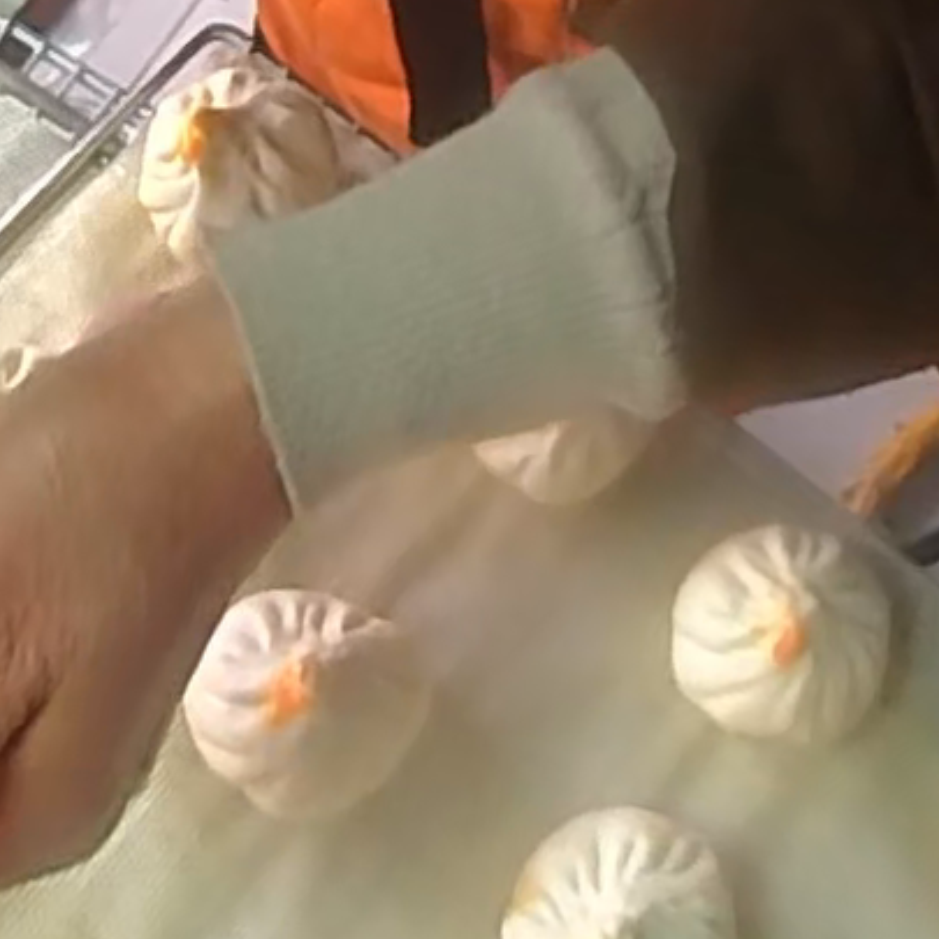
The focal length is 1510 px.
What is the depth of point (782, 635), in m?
0.358
